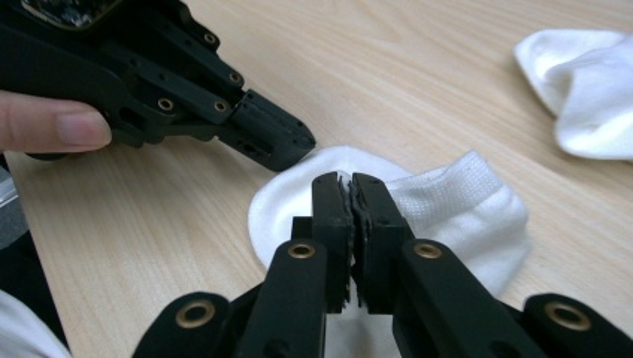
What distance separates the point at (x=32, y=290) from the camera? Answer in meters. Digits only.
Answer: 0.212
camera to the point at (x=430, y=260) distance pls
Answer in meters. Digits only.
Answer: 0.065
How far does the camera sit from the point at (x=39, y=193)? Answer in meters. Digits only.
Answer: 0.188
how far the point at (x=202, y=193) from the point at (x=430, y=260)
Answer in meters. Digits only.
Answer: 0.134
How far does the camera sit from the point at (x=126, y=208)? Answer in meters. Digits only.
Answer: 0.173
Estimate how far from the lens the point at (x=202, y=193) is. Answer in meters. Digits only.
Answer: 0.171
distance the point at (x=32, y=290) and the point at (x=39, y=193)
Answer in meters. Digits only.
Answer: 0.074
